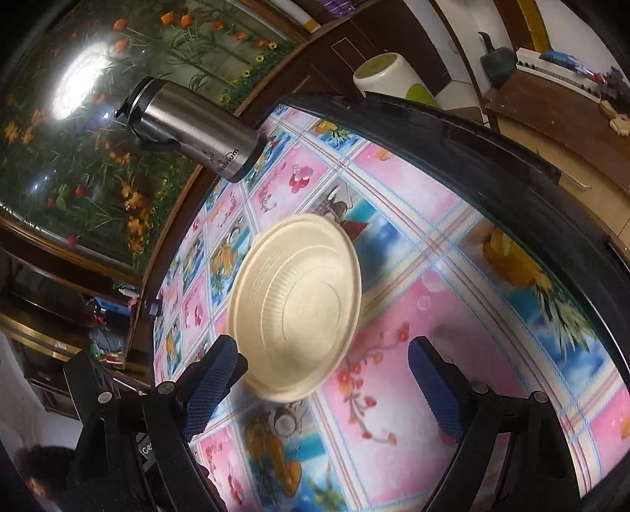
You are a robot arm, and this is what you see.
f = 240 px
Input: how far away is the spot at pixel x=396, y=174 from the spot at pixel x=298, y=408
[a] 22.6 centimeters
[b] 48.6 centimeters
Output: a
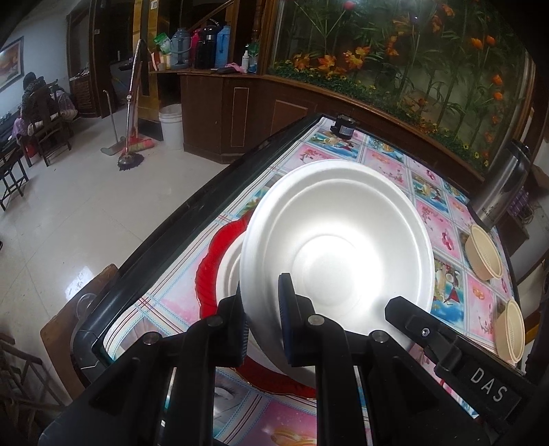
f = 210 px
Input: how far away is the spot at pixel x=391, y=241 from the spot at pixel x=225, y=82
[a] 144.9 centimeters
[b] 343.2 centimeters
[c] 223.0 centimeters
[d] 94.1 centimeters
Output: a
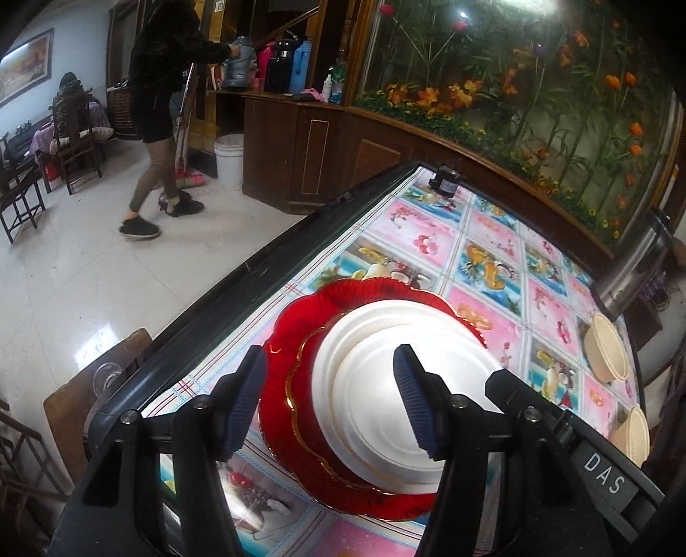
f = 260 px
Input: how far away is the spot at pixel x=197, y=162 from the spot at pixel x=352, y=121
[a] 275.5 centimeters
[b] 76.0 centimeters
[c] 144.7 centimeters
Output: c
